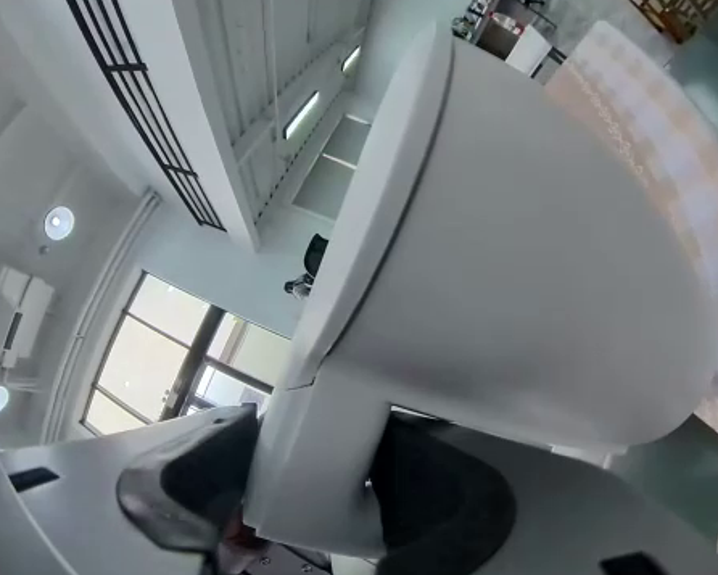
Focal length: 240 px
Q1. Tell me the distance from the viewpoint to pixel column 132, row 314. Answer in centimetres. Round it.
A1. approx. 336 cm

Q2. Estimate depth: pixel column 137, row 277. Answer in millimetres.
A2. approx. 3494 mm

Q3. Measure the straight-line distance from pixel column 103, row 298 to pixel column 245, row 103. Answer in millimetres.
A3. approx. 4252 mm

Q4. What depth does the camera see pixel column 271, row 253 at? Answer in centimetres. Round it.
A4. approx. 416 cm

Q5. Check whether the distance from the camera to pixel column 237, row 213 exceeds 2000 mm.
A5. yes

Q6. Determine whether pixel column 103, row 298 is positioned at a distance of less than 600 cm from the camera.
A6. yes

